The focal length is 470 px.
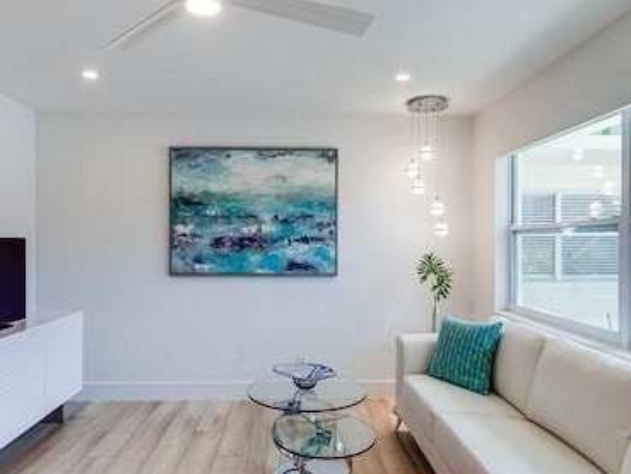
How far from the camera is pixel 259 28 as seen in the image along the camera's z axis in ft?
8.23

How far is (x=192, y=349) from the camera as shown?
13.3 ft

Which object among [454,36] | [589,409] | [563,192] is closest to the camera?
[589,409]

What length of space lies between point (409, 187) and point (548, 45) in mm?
1682

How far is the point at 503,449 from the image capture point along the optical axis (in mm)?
2112

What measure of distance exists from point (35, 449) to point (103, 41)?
265 centimetres

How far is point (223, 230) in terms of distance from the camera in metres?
4.07

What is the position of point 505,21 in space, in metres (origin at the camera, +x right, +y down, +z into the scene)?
(0.97, -1.10, 2.47)

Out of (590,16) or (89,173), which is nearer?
(590,16)

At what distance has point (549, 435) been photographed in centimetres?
231

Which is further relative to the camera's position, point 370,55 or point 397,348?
point 397,348

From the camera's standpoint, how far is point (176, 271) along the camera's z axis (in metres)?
4.04

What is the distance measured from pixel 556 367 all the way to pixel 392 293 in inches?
73.5

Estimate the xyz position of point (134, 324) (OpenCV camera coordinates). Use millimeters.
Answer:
(-1587, 762, 4039)

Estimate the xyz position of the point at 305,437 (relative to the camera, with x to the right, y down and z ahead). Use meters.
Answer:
(-0.06, 1.10, 2.56)

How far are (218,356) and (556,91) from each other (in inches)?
128

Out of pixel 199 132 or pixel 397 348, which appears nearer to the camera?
pixel 397 348

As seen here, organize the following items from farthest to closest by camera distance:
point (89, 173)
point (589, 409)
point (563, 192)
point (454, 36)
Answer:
point (89, 173), point (563, 192), point (454, 36), point (589, 409)

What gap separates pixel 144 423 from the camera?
352 cm

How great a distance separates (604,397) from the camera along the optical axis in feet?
6.76

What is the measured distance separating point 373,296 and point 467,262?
0.91m

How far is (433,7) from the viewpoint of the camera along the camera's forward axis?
2293mm

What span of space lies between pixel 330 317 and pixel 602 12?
9.31 feet
